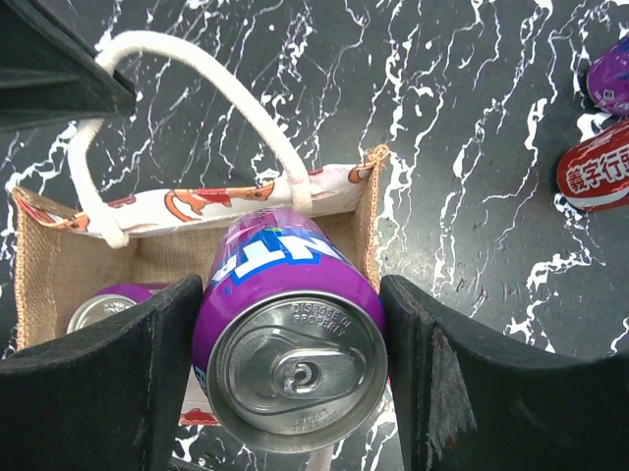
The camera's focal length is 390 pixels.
1. Estimate how far from the lens the spot at (245, 164) is.
1. 36.6 centimetres
2. 14.9 centimetres
3. 9.5 centimetres
4. 23.4 centimetres
1
2. distance from camera to the spot at (33, 257)?
1. 12.3 centimetres
2. 21.5 centimetres
2
3. Based on this photo, what's the distance between the spot at (188, 74) and the spot at (245, 164)?
1. 10.8 centimetres
2. 23.4 centimetres
1
4. Depth to the spot at (489, 339), please.
1. 17.1 centimetres
2. 12.0 centimetres
3. 24.4 centimetres
4. 8.4 centimetres
4
